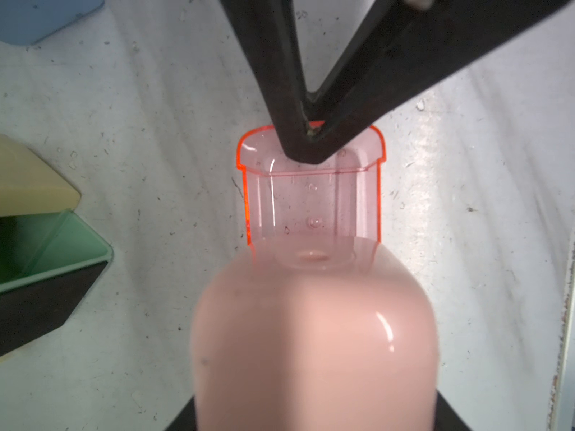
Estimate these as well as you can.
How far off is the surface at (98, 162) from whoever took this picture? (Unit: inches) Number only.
5.0

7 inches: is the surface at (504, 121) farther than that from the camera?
No.

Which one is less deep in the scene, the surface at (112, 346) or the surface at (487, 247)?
surface at (487, 247)

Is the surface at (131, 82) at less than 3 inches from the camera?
No.

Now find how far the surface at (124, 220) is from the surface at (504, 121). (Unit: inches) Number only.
7.4

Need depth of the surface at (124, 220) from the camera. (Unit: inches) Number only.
5.1

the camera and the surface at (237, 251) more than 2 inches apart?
Yes.

